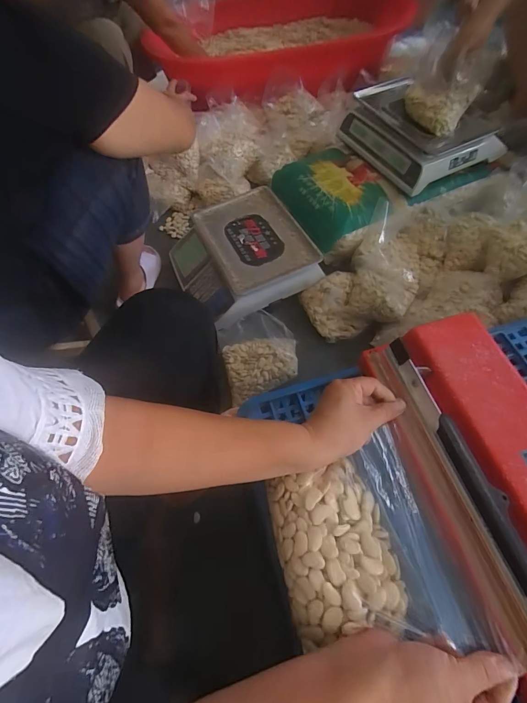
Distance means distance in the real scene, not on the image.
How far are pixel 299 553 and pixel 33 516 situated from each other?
23.9cm

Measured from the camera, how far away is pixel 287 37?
4.556ft

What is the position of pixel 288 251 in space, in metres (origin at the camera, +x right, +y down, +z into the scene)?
(0.064, -0.254, 0.873)

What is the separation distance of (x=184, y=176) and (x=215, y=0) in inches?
28.21

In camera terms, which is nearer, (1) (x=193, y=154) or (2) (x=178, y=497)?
(2) (x=178, y=497)

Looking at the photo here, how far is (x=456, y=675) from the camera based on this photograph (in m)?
0.257

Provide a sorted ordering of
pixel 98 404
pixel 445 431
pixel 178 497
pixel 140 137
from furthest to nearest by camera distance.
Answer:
pixel 178 497, pixel 140 137, pixel 445 431, pixel 98 404

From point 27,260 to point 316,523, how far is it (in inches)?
24.50

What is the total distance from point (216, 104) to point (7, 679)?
4.444 ft

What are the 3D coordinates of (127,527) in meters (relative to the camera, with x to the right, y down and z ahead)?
(-0.267, 0.346, 0.679)

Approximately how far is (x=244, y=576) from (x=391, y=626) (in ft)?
1.412

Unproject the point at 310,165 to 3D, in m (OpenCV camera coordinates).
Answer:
(0.134, -0.531, 0.986)

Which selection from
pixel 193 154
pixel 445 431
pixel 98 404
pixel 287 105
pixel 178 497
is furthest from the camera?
pixel 287 105

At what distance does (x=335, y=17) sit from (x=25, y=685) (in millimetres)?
1912

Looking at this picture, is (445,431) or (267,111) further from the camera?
(267,111)

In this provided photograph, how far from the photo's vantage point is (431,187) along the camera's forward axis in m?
0.944

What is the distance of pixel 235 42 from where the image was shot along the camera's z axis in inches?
52.78

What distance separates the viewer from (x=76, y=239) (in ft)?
2.030

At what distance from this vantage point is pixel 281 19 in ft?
4.416

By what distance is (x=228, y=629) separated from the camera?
2.018 feet

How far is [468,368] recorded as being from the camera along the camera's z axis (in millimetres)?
399

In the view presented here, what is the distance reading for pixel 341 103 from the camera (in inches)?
47.11

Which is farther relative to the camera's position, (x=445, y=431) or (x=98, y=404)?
(x=445, y=431)
